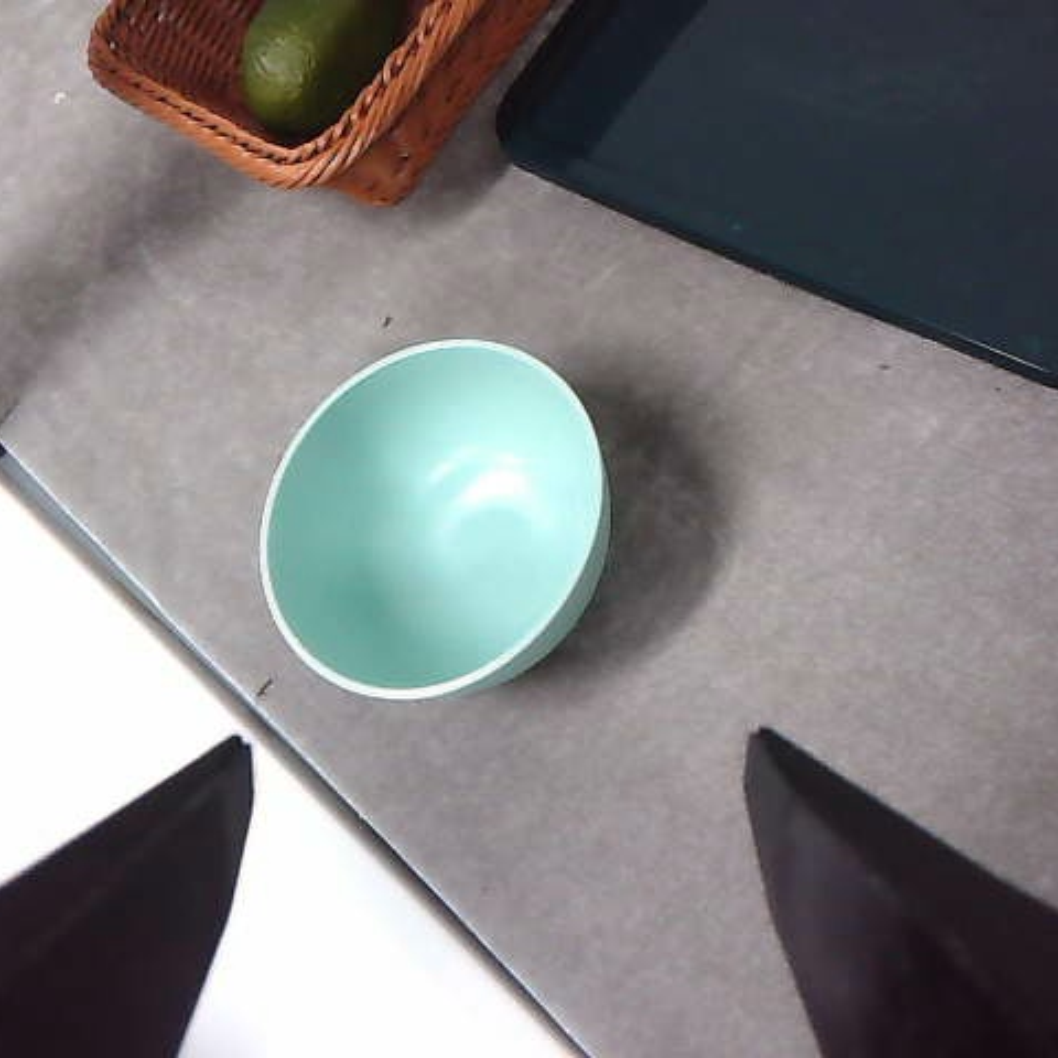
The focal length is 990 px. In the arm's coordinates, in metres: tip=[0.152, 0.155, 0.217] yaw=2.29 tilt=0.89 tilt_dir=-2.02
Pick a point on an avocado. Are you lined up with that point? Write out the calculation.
Avocado: at (314, 56)
Spot straight below the gripper: (785, 891)
Gap right in the picture ~ -0.148 m
Gap up in the picture ~ 0.329 m
Picture right, in the arm's axes = (cos(yaw), sin(yaw)) = (cos(2.29), sin(2.29)) = (-0.659, 0.752)
Picture up, in the arm's axes = (-sin(yaw), cos(yaw)) = (-0.752, -0.659)
Move = gap right * picture right + gap up * picture up = -0.148 * (-0.659, 0.752) + 0.329 * (-0.752, -0.659) = (-0.150, -0.328) m
New position = tip + move = (0.152, 0.155) + (-0.150, -0.328) = (0.002, -0.173) m
Distance to move = sqrt((-0.150)**2 + (-0.328)**2) = 0.361 m
Lined up (within 0.02 m)? 0.361 >= 0.02, so no
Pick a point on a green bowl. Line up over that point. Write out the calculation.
Green bowl: at (433, 516)
Spot straight below the gripper: (785, 891)
Gap right in the picture ~ -0.110 m
Gap up in the picture ~ 0.129 m
Picture right, in the arm's axes = (cos(yaw), sin(yaw)) = (cos(2.29), sin(2.29)) = (-0.659, 0.752)
Picture up, in the arm's axes = (-sin(yaw), cos(yaw)) = (-0.752, -0.659)
Move = gap right * picture right + gap up * picture up = -0.110 * (-0.659, 0.752) + 0.129 * (-0.752, -0.659) = (-0.025, -0.168) m
New position = tip + move = (0.152, 0.155) + (-0.025, -0.168) = (0.127, -0.013) m
Distance to move = sqrt((-0.025)**2 + (-0.168)**2) = 0.170 m
Lined up to begin with (within 0.02 m)? 0.170 >= 0.02, so no
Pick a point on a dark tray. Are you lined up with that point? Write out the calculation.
Dark tray: at (873, 153)
Spot straight below the gripper: (785, 891)
Gap right in the picture ~ 0.058 m
Gap up in the picture ~ 0.241 m
Picture right, in the arm's axes = (cos(yaw), sin(yaw)) = (cos(2.29), sin(2.29)) = (-0.659, 0.752)
Picture up, in the arm's axes = (-sin(yaw), cos(yaw)) = (-0.752, -0.659)
Move = gap right * picture right + gap up * picture up = 0.058 * (-0.659, 0.752) + 0.241 * (-0.752, -0.659) = (-0.219, -0.115) m
New position = tip + move = (0.152, 0.155) + (-0.219, -0.115) = (-0.067, 0.040) m
Distance to move = sqrt((-0.219)**2 + (-0.115)**2) = 0.247 m
Lined up (within 0.02 m)? 0.247 >= 0.02, so no
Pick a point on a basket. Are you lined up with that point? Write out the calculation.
Basket: at (358, 122)
Spot straight below the gripper: (785, 891)
Gap right in the picture ~ -0.114 m
Gap up in the picture ~ 0.266 m
Picture right, in the arm's axes = (cos(yaw), sin(yaw)) = (cos(2.29), sin(2.29)) = (-0.659, 0.752)
Picture up, in the arm's axes = (-sin(yaw), cos(yaw)) = (-0.752, -0.659)
Move = gap right * picture right + gap up * picture up = -0.114 * (-0.659, 0.752) + 0.266 * (-0.752, -0.659) = (-0.125, -0.261) m
New position = tip + move = (0.152, 0.155) + (-0.125, -0.261) = (0.027, -0.106) m
Distance to move = sqrt((-0.125)**2 + (-0.261)**2) = 0.289 m
Lined up (within 0.02 m)? 0.289 >= 0.02, so no
